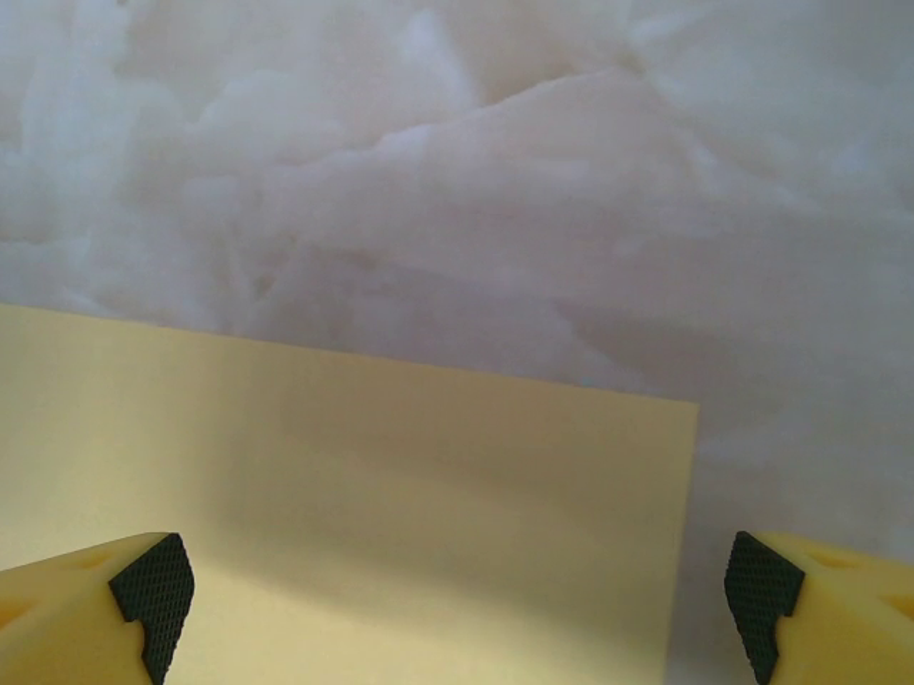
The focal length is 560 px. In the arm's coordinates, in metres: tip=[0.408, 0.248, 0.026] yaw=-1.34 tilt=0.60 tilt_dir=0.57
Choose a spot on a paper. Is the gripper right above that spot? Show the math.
Paper: pixel (359, 487)
Where the gripper would land: (477, 540)
Error right in the image ≈ -0.024 m
Error up in the image ≈ 0.010 m
Image right, in the arm's axes = (cos(yaw), sin(yaw)) = (cos(-1.34), sin(-1.34)) = (0.229, -0.973)
Image up, in the arm's axes = (-sin(yaw), cos(yaw)) = (0.973, 0.229)
Move = error right × image right + error up × image up = -0.024 × (0.229, -0.973) + 0.010 × (0.973, 0.229) = (0.004, 0.026) m
Target = tip + move = (0.408, 0.248) + (0.004, 0.026) = (0.412, 0.274) m
Distance to move = √(0.004² + 0.026²) = 0.026 m
Lined up (within 0.02 m)? 0.026 ≥ 0.02, so no
